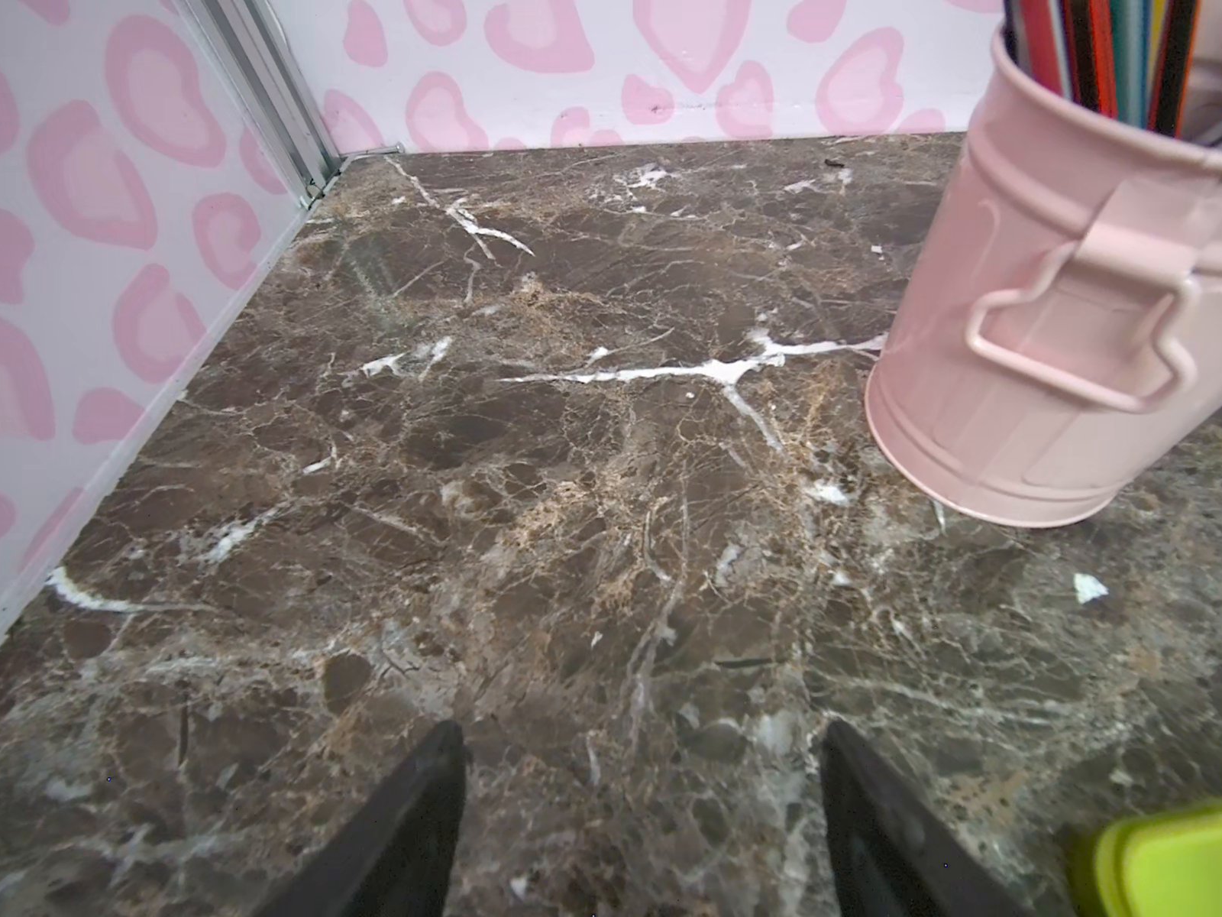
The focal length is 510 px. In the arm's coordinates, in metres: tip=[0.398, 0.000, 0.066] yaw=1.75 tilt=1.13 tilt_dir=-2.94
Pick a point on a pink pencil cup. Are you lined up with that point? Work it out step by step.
Pink pencil cup: pixel (1133, 262)
Spot straight below the gripper: (653, 790)
Error right in the image ≈ 0.103 m
Error up in the image ≈ 0.074 m
Image right, in the arm's axes = (cos(yaw), sin(yaw)) = (cos(1.75), sin(1.75)) = (-0.178, 0.984)
Image up, in the arm's axes = (-sin(yaw), cos(yaw)) = (-0.984, -0.178)
Move = error right × image right + error up × image up = 0.103 × (-0.178, 0.984) + 0.074 × (-0.984, -0.178) = (-0.091, 0.088) m
Goal = tip + move = (0.398, 0.000) + (-0.091, 0.088) = (0.307, 0.088) m
Length of the move = √((-0.091)² + 0.088²) = 0.127 m
Lined up (within 0.02 m)? 0.127 ≥ 0.02, so no
